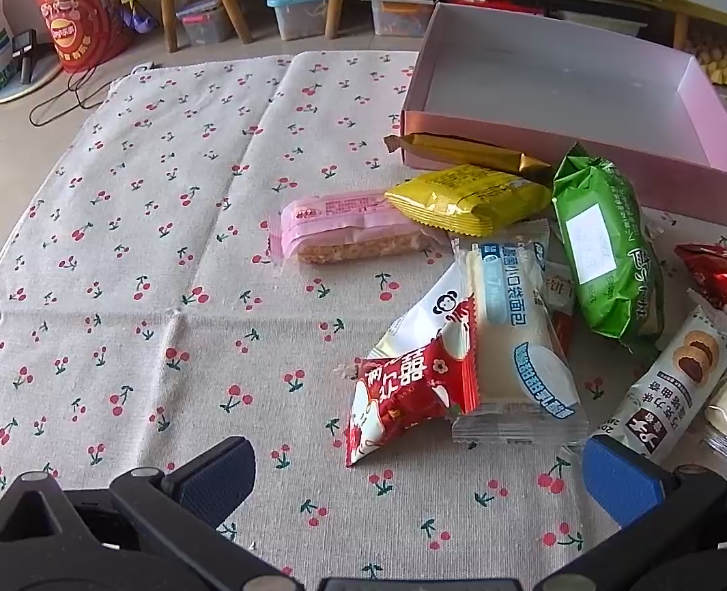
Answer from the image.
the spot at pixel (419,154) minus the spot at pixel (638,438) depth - 109 mm
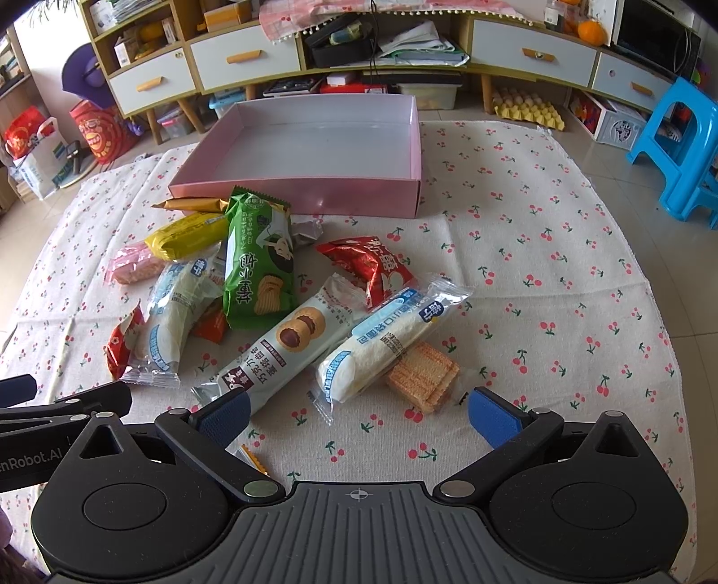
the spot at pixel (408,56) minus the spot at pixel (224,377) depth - 612 mm
